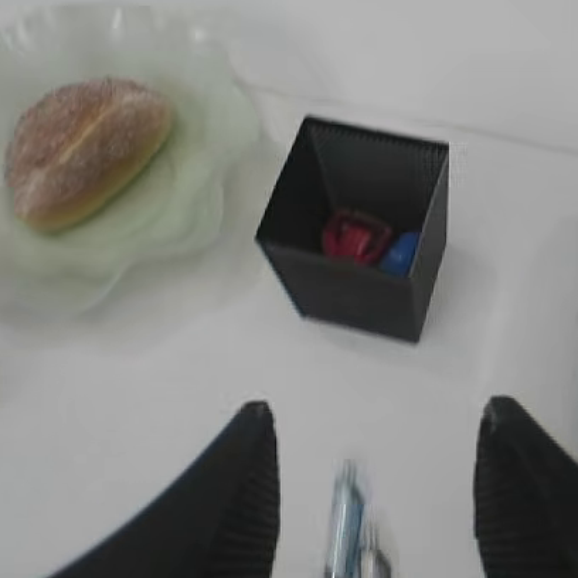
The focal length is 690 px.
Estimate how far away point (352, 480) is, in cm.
36.0
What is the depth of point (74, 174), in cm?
40.0
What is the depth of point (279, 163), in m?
0.452
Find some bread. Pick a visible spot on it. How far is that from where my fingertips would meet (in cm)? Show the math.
Where the fingertips would meet: at (372, 419), depth: about 12.1 cm
Bread: at (80, 145), depth: about 39.8 cm
Ahead = object depth - fingertip depth = 39.8 - 12.1 = 27.7 cm
Right of the fingertips: about -16.9 cm
Down from the fingertips: about -9.8 cm
Total distance = sqrt(ahead^2 + right^2 + down^2) = sqrt(27.7^2 + (-16.9)^2 + (-9.8)^2) = 33.9 cm
